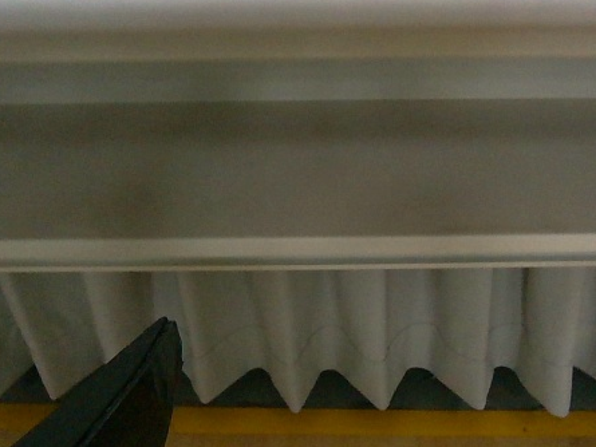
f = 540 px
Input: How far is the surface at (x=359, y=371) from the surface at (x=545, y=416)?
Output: 28.8 cm
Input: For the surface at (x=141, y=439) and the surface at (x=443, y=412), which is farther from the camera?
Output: the surface at (x=443, y=412)
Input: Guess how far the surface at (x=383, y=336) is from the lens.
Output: 79.8 cm
